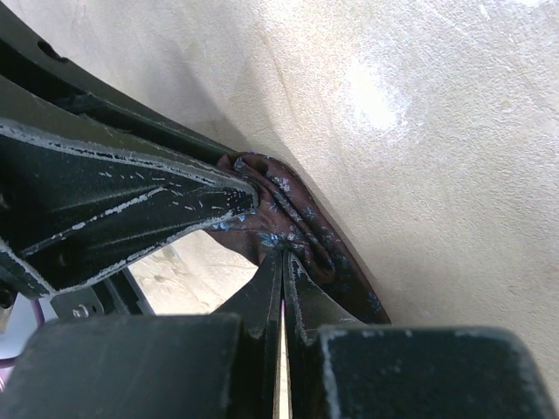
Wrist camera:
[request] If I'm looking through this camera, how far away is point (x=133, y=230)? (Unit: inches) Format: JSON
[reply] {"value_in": 4.8}
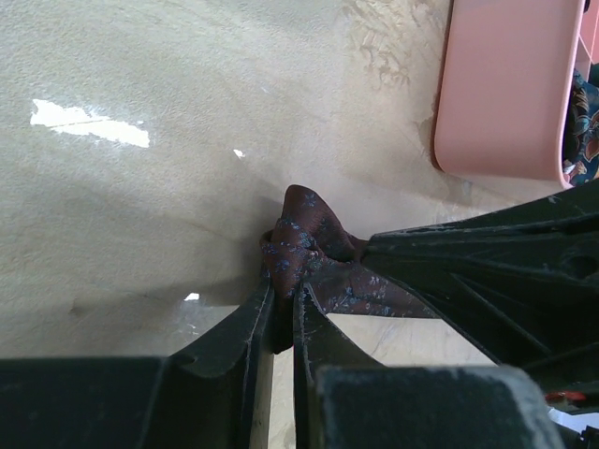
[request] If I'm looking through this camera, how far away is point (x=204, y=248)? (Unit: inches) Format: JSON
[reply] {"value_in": 6.1}
